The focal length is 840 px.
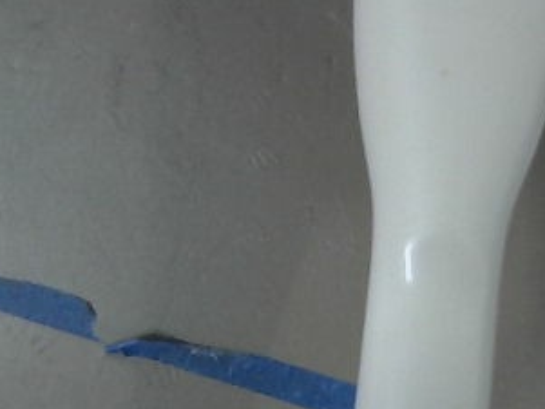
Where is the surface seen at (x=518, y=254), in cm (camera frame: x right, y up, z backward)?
(5.8, -1.2, -19.4)

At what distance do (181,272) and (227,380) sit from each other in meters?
0.03

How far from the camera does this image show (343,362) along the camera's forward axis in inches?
8.10

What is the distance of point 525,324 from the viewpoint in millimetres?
196

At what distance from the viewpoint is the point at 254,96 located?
0.654 ft

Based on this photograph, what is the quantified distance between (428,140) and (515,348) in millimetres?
81

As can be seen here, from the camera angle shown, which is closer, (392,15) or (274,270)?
(392,15)

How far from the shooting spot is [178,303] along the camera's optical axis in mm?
210

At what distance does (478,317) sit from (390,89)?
0.137ft

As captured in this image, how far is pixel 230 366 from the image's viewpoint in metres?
0.21

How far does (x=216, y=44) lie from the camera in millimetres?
199

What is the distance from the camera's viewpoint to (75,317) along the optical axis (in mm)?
216

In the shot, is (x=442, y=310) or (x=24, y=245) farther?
(x=24, y=245)

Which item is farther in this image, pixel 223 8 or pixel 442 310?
pixel 223 8

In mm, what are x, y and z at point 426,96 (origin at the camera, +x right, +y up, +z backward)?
(26, 18, -139)

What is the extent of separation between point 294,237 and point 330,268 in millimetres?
11

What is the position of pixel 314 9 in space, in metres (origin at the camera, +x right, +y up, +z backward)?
(0.010, 0.044, -0.194)

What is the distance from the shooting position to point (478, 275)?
14.0 cm

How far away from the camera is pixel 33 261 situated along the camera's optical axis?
0.21m

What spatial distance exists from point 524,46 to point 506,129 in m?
0.01

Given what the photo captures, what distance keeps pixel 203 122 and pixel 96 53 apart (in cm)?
2.9
